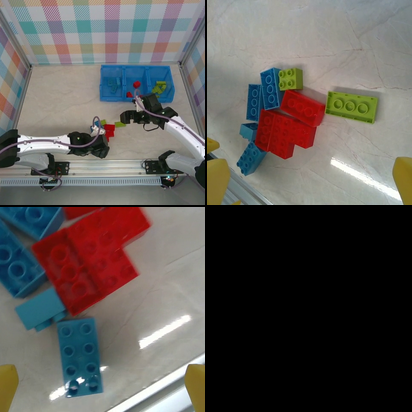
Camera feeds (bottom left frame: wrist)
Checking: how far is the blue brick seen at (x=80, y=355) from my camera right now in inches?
5.4
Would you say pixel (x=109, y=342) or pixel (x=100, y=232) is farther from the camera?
pixel (x=109, y=342)
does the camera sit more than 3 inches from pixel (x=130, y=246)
Yes
